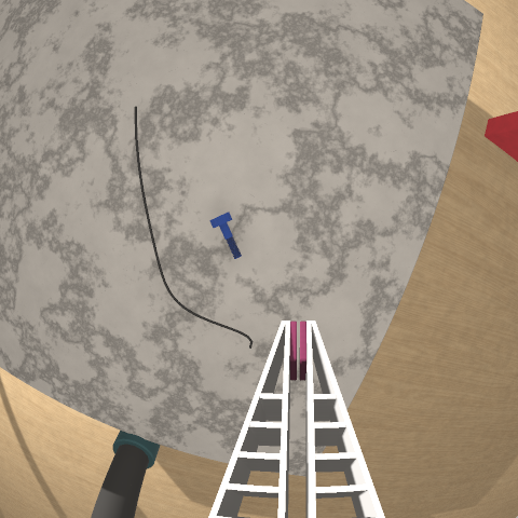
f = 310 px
Relative to the gripper, is the bolt on the left? Reply YES or NO.
YES.

What direction, left or right, puts the gripper in line with pixel (384, 236)?
Easy: right.

What is the fingertip distance to pixel (160, 342)?
Looks like 400 millimetres.

Sideways, where's pixel (97, 230) compared to the fingertips?
Probably 301 millimetres left.

Quick check: fingertips to the bolt, along the approach axis, how far?
I'd say 253 millimetres.

Depth estimate for pixel (384, 236), please.
446 millimetres or so.

